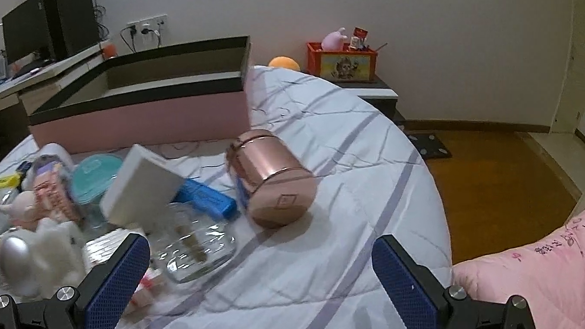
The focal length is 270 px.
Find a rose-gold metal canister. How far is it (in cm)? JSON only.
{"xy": [275, 179], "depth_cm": 14.6}
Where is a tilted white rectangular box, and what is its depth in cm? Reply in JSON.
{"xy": [140, 188], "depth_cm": 15.1}
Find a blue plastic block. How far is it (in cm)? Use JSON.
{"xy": [205, 198], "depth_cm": 17.4}
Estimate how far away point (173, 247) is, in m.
0.142
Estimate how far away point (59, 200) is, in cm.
15.1
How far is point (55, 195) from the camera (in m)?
0.149
